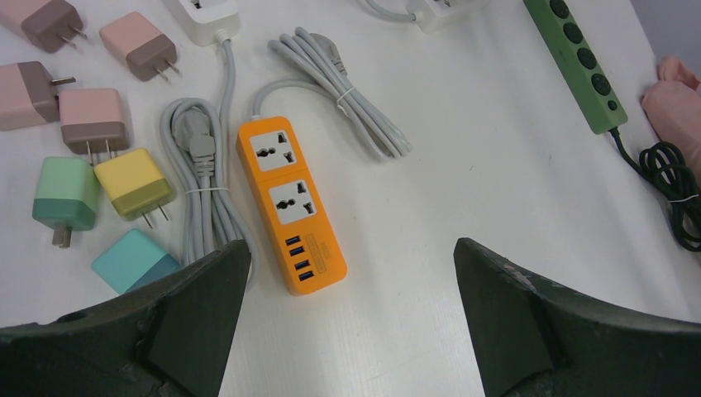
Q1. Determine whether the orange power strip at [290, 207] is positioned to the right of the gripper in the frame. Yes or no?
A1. No

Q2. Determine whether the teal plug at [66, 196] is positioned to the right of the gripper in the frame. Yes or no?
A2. No

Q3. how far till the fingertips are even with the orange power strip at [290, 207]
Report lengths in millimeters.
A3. 110 millimeters

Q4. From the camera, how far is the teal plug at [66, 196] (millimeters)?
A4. 243 millimeters

